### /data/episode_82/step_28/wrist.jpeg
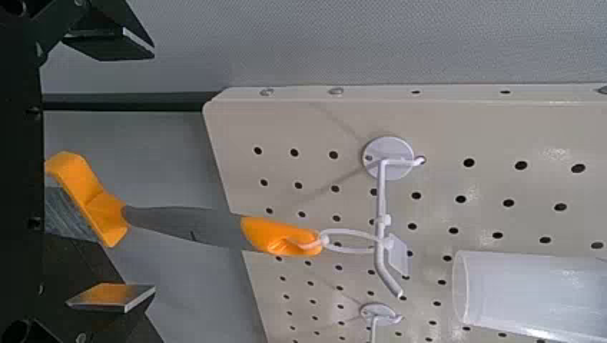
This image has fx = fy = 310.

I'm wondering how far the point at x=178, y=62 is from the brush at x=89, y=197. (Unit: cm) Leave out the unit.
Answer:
12.1
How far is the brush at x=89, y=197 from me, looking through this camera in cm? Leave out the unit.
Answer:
18.1
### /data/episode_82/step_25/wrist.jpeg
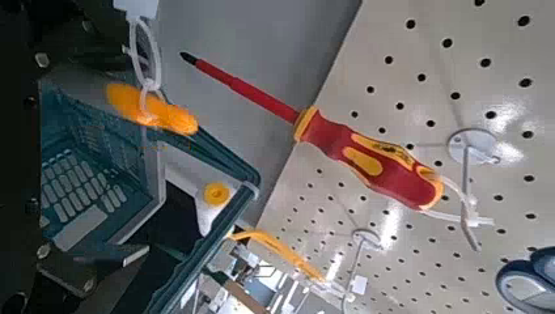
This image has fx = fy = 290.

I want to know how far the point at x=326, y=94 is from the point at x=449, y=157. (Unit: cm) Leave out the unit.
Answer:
12.2
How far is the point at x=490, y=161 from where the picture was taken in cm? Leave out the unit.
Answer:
23.0
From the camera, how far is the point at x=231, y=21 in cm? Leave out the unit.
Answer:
31.2
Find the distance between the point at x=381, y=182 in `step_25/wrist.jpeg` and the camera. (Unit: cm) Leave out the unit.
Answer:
17.4
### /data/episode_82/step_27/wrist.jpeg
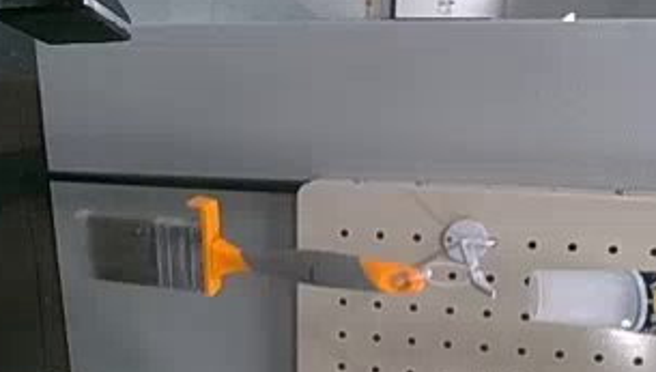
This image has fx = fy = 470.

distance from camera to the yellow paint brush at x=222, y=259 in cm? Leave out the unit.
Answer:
30.4
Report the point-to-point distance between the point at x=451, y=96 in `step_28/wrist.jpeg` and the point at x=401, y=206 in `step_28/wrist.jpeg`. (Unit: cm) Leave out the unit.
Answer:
8.4
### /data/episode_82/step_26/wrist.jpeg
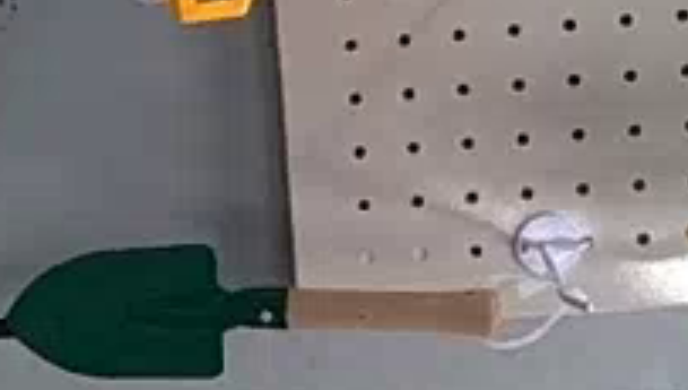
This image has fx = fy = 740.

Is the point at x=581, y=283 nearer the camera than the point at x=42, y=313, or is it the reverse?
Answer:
point at x=42, y=313
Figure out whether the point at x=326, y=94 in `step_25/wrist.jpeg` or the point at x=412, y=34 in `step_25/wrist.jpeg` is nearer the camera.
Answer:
point at x=412, y=34 in `step_25/wrist.jpeg`
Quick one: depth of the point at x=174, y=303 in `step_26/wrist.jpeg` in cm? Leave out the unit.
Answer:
31.9
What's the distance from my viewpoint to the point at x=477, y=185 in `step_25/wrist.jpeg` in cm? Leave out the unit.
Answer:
25.0
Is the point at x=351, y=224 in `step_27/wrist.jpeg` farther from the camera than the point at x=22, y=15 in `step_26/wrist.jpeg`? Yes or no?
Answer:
no
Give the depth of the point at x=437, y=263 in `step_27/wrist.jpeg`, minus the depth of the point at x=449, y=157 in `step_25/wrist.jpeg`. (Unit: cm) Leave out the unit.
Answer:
11.2
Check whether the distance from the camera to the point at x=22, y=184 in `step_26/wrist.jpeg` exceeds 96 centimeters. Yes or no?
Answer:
no
